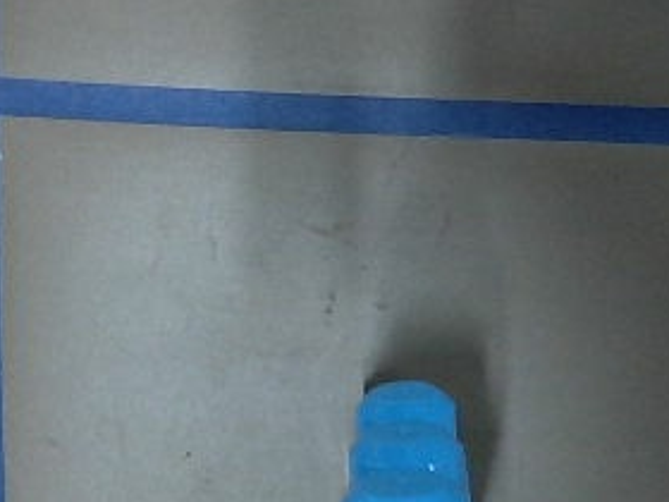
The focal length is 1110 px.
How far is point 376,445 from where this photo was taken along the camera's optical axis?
26.1cm

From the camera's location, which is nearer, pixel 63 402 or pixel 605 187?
pixel 605 187

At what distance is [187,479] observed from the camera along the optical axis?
0.299 metres

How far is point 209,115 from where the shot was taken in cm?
28.0

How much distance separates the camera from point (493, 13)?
0.888ft

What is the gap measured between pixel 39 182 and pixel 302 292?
72 mm

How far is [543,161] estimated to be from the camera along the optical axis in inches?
10.88

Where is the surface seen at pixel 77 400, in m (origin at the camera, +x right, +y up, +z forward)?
(-0.067, -0.039, 0.297)

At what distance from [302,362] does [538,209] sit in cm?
7.3

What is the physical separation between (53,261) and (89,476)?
0.192 feet

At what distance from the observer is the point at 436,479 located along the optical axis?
0.244m

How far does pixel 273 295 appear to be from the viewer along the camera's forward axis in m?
0.288

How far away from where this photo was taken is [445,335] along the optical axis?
11.27 inches

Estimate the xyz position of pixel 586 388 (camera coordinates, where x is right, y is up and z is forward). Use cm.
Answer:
(6.6, -3.6, 28.7)

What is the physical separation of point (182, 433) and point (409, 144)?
9.7cm

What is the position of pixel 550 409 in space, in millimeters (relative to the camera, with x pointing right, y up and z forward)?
(57, -42, 288)

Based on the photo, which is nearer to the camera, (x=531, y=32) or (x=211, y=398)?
(x=531, y=32)

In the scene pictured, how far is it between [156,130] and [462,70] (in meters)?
0.078

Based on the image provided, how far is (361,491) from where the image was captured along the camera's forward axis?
23.8 centimetres

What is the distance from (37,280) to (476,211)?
114 mm
